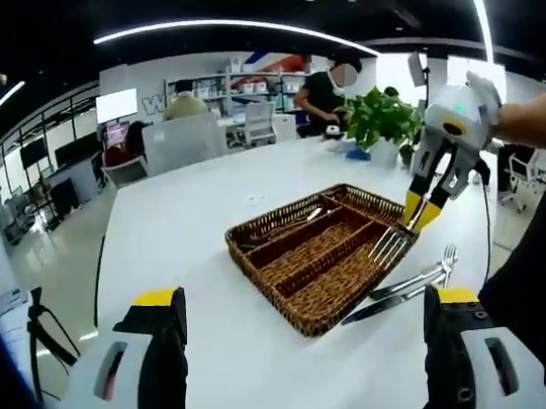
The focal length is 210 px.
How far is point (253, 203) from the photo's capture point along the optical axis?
0.611 meters

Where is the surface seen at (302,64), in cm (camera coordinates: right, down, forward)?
(76.0, -406.0, 517.1)

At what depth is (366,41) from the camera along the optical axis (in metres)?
3.954

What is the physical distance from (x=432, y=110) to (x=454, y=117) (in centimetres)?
2.9

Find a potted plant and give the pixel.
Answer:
(378, 117)

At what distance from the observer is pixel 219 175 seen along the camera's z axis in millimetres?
854

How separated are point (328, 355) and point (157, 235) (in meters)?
0.463

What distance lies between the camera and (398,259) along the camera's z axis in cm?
33.5

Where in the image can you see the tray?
(317, 251)

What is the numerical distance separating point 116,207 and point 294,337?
780mm

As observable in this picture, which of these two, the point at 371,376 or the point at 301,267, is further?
the point at 301,267

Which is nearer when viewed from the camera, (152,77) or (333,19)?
(333,19)

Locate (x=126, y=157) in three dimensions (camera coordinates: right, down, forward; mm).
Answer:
(-1244, -382, 1458)

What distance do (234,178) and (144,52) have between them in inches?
202.56

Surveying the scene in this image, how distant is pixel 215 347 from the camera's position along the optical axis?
0.761ft

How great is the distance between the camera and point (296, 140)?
132.8 cm

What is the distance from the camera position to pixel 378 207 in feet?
1.558

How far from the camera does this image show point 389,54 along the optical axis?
156.63 inches
